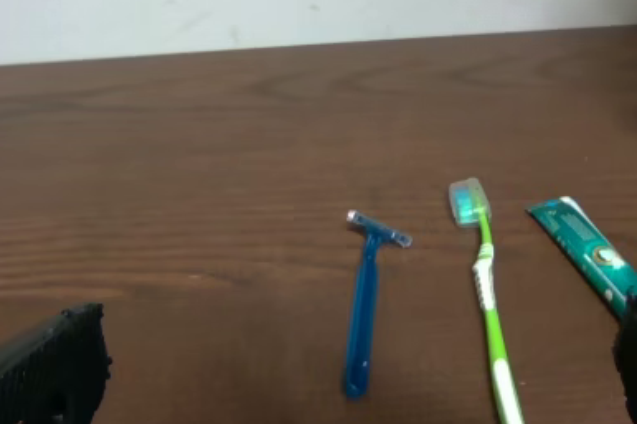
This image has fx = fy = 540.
Q1. distance left right from fingers to the teal toothpaste tube at (616, 282)? Measure in centimeters. Round it.
A1. right: 15 centimetres

Q2. In which direction and by how much should the end effector translate sideways to align with the blue razor at (382, 235)? Measure in centimeters. Round it.
A2. right: 2 centimetres

Q3. State the distance between the gripper fingertips and the toothbrush at (469, 203). Measure in centimeters. Round it.
A3. 28 centimetres

Q4. Estimate how far from the lens the blue razor at (382, 235) is. Measure in centimeters. Round it.
A4. 35 centimetres

